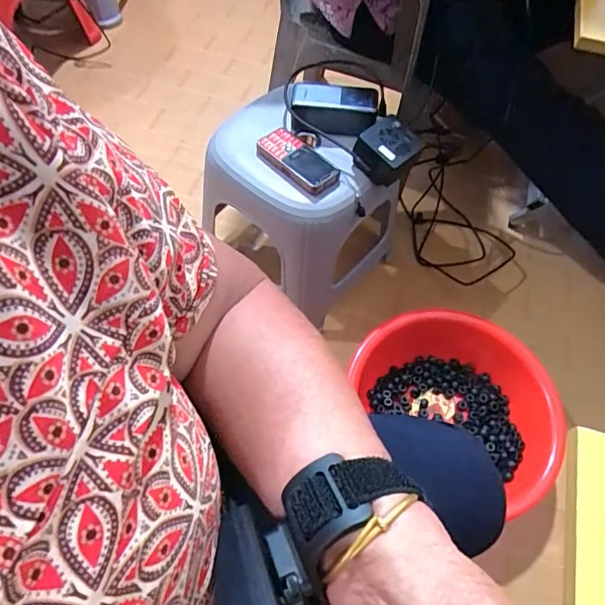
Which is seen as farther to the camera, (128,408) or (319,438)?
(319,438)

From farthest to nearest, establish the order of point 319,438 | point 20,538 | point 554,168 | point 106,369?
point 554,168 > point 319,438 > point 106,369 > point 20,538

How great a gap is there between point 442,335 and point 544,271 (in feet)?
1.131

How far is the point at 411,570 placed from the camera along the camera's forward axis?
0.548 ft

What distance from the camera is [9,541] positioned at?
13.5 cm

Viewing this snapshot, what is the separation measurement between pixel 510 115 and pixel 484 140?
0.190 ft

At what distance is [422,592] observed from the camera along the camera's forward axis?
0.526 feet

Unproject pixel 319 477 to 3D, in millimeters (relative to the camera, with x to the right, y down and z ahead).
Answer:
(7, 73, 201)

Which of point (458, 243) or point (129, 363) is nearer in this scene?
point (129, 363)

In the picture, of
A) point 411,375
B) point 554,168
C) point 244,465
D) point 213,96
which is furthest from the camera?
point 213,96

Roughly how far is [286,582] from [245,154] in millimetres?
619

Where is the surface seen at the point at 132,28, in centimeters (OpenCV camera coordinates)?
(-43.4, -69.9, 123.9)

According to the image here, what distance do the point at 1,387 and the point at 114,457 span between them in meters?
0.042

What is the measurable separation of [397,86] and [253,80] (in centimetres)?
47.5

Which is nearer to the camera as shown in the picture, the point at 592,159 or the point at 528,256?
the point at 592,159

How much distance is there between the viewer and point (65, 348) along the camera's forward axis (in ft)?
0.505

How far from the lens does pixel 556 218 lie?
1.037m

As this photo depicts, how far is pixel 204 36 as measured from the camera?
1.333 meters

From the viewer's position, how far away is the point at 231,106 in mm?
1134

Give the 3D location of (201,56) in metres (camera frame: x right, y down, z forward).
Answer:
(-0.265, -0.645, 1.273)

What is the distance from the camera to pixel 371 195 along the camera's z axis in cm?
74.4

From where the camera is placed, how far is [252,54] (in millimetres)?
1286

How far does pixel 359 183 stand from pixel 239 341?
517 millimetres
